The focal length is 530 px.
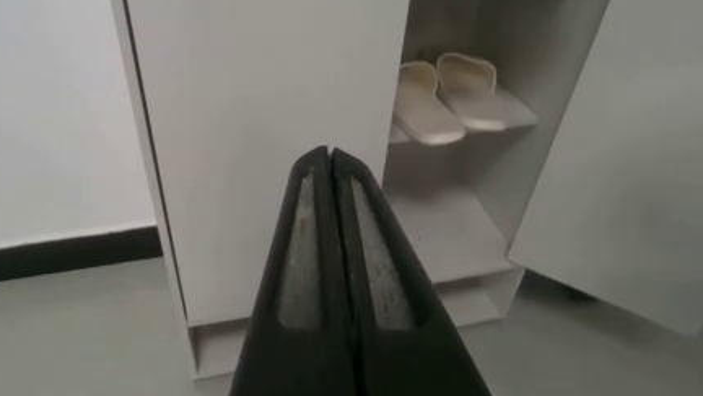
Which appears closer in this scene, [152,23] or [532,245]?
[152,23]

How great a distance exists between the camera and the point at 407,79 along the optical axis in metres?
0.773

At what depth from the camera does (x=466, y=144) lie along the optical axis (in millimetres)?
937

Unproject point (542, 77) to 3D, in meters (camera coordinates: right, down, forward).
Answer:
(0.257, -0.164, 0.743)

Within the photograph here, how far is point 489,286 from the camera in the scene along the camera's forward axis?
36.95 inches

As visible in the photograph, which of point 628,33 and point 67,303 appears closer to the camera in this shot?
point 628,33

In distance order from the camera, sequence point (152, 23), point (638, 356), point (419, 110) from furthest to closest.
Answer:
point (638, 356), point (419, 110), point (152, 23)

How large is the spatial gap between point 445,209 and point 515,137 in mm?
170

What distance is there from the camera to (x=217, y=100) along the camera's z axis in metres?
0.573

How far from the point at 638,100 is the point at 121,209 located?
2.816 ft

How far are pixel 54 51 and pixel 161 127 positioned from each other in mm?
334

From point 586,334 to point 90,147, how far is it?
94.7 cm

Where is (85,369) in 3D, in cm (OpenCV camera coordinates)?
(-44.9, 29.0, 84.3)

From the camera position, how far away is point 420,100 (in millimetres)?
736

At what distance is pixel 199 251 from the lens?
64.8 centimetres

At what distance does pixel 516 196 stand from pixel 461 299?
0.208 metres

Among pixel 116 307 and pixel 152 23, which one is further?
pixel 116 307

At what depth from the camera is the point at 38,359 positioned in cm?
83.8

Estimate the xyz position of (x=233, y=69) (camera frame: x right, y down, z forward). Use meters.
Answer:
(-0.129, -0.141, 0.560)

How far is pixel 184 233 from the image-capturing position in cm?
62.4

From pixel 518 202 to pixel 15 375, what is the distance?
863mm

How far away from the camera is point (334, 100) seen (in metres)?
0.629

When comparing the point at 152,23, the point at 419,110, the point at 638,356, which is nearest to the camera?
the point at 152,23
